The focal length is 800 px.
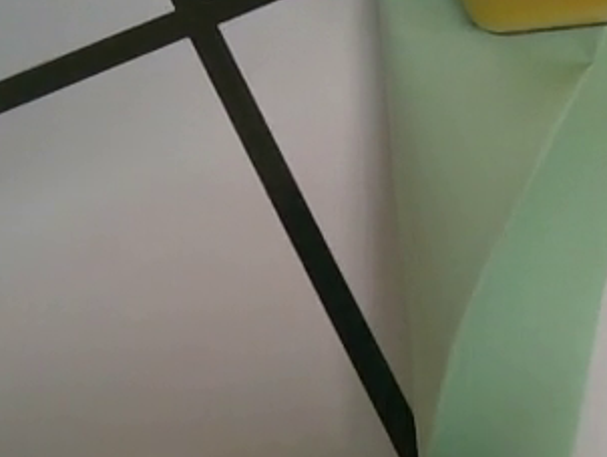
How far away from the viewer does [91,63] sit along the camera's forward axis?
0.344 ft

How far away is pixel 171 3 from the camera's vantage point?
4.20 inches

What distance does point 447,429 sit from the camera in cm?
9.7

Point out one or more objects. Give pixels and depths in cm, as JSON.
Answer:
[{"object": "paper", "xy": [513, 284], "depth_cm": 10.1}]

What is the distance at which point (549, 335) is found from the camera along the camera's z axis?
0.100m

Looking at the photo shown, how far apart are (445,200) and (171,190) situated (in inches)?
1.36

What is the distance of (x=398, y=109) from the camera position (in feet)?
0.344

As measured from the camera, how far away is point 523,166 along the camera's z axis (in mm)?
104

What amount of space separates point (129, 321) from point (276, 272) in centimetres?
1.8

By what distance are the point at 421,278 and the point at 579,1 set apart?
0.132 feet

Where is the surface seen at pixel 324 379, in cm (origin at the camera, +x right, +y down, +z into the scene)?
(0.3, 1.9, 9.8)

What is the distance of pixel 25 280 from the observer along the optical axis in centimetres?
9.9

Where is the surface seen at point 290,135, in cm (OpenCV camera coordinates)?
(-0.1, -1.2, 10.4)

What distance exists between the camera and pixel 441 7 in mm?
107
